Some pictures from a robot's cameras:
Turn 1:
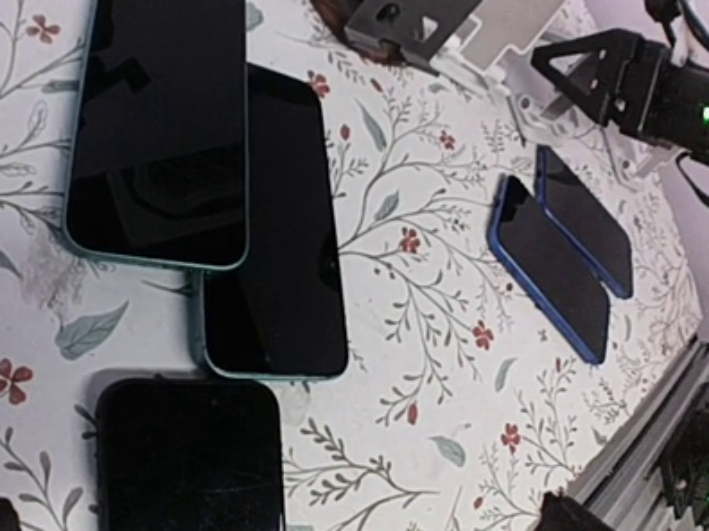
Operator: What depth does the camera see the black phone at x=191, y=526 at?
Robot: 19.5 cm
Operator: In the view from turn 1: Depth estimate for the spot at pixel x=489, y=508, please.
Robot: 31.5 cm
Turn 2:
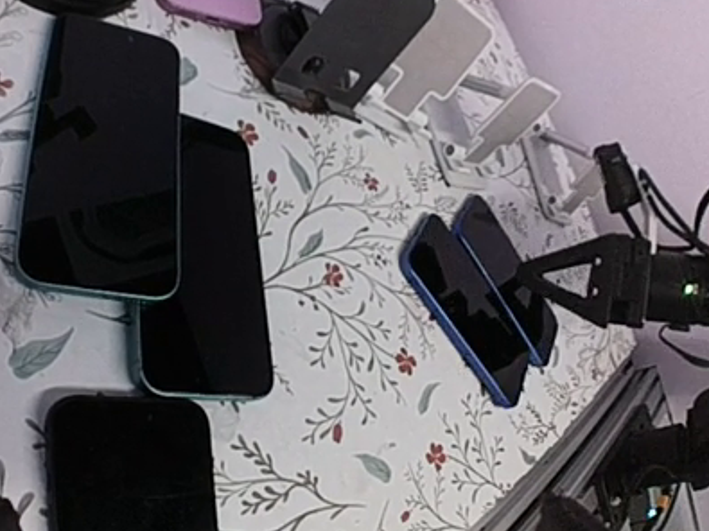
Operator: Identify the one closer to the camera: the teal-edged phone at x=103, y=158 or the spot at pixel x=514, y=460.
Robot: The teal-edged phone at x=103, y=158
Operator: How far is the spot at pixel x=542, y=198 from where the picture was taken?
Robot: 62.8 cm
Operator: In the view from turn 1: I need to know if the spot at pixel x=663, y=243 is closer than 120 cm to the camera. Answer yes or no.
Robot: Yes
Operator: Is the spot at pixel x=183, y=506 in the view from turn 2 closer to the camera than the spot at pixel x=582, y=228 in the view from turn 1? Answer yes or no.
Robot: Yes
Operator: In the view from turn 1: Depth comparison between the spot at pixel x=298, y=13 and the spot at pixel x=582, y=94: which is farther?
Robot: The spot at pixel x=582, y=94
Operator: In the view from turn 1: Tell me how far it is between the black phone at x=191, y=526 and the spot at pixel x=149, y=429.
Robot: 3.8 cm
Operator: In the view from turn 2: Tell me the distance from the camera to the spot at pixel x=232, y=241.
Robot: 29.5 cm
